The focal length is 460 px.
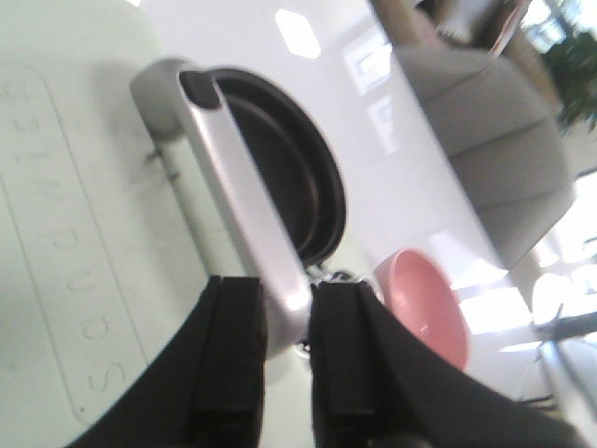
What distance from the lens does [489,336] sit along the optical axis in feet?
2.216

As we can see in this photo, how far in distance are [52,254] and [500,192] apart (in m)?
0.896

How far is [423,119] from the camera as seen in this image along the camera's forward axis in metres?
0.845

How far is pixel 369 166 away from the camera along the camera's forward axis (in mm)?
611

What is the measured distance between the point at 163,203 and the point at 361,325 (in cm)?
18.1

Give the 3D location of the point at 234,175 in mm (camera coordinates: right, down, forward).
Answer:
(-30, -13, 214)

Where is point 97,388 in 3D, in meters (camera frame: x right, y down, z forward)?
(-0.082, 0.075, 0.188)

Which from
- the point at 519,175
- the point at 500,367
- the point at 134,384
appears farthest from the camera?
the point at 519,175

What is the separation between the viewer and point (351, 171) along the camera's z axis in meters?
0.571

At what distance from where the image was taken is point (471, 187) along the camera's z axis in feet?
3.115

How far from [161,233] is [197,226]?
0.024 m

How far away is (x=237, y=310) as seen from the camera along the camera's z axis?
9.7 cm

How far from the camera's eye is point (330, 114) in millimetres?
588

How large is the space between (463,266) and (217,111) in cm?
58.0

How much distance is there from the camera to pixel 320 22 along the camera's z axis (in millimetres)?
676

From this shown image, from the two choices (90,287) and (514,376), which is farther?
(514,376)

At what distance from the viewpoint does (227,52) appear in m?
0.476

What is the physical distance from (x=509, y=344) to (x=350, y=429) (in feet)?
2.421

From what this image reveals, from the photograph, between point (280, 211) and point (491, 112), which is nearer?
point (280, 211)

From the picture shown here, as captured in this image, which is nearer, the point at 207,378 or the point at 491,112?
the point at 207,378

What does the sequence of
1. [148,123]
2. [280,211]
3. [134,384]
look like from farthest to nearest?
[280,211], [148,123], [134,384]

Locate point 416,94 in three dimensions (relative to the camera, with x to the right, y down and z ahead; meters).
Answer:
(0.236, -0.219, 0.926)

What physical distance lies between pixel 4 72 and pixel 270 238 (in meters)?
0.147
